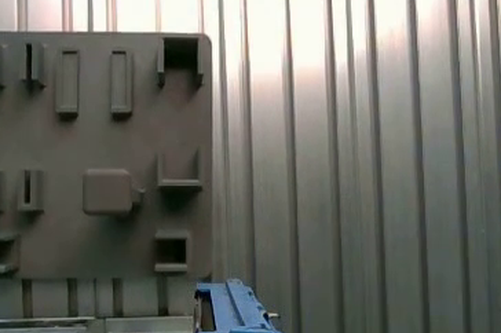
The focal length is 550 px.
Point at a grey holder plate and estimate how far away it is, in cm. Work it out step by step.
Pixel: (94, 121)
Edges: (92, 277), (94, 34)
Size in pixels = √((94 - 92)² + (277 - 34)²) = 243 px
Real size ≈ 21.3 cm
Depth = focal length × real size / size in pixels = 550 × 21.3 / 243 = 48.2 cm
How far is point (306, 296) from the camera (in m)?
0.492
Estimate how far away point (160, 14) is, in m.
0.494
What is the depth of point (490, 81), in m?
0.508
